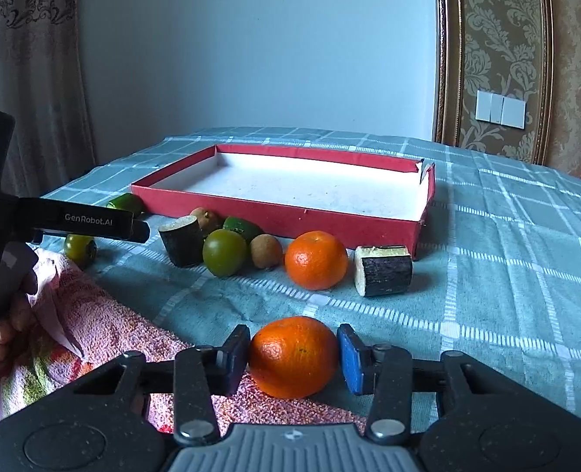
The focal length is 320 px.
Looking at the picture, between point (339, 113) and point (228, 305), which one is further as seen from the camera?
point (339, 113)

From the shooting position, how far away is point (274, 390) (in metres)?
0.120

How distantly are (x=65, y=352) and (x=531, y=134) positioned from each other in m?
1.131

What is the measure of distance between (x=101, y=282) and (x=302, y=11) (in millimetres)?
915

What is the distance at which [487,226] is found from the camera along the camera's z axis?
0.303 meters

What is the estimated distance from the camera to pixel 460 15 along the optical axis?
65.1 centimetres

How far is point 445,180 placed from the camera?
433mm

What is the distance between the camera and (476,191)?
39.6 centimetres

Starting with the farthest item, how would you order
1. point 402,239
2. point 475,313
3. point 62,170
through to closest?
point 62,170 > point 402,239 > point 475,313

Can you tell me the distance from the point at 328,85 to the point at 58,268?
2.858 ft

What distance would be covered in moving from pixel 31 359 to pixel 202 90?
979mm

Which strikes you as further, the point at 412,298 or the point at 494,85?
the point at 494,85

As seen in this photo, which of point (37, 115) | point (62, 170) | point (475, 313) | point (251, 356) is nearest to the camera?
point (251, 356)

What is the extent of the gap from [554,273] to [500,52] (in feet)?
2.639

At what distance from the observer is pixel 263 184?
1.332ft

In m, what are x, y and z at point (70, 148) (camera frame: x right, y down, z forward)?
(-0.827, -0.341, 0.994)

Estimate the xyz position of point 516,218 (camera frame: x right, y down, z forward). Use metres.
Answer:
(0.271, -0.025, 0.323)

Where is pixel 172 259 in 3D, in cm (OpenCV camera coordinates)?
(-9.7, 1.8, 25.6)

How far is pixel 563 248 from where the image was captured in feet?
0.857

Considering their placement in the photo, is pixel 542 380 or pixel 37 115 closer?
pixel 542 380

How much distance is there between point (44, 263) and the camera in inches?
9.32

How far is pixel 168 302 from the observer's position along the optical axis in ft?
0.697

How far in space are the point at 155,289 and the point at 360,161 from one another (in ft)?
1.000
